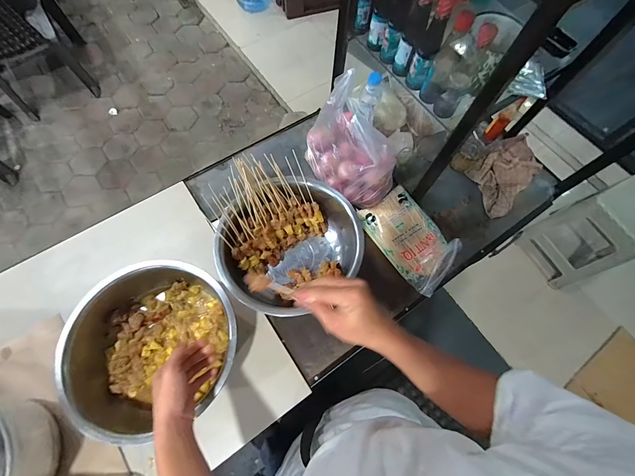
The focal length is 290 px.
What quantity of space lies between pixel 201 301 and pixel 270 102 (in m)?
1.75

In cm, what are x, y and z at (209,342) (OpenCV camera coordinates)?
(-22.2, 21.5, 60.4)

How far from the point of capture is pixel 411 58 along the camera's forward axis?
1.806 feet

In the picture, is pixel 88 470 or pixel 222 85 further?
pixel 222 85

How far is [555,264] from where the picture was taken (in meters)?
1.52

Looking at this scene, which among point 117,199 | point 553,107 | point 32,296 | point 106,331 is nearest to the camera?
point 106,331

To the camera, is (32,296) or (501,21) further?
(32,296)

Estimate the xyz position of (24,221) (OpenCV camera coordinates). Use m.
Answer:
(-1.731, -0.095, 1.740)

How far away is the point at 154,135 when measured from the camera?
77.22 inches

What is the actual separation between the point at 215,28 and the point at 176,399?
276.9 centimetres

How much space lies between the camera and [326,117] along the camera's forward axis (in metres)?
0.66

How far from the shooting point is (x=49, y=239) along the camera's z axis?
171.9 centimetres

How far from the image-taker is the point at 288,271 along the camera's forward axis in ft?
2.26

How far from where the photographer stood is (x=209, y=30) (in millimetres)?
2307

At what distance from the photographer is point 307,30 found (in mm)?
2047

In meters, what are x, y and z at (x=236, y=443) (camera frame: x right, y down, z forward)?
(-0.154, 0.391, 0.560)

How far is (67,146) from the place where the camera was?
1.85 metres

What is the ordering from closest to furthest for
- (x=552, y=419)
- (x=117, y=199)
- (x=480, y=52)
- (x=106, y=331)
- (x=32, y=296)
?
(x=552, y=419) → (x=480, y=52) → (x=106, y=331) → (x=32, y=296) → (x=117, y=199)

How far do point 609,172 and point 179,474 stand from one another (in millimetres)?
2485

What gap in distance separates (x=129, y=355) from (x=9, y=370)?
0.27 m

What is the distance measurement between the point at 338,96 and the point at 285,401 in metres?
0.64

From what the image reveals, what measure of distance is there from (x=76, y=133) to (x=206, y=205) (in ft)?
5.91

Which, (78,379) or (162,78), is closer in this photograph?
(78,379)
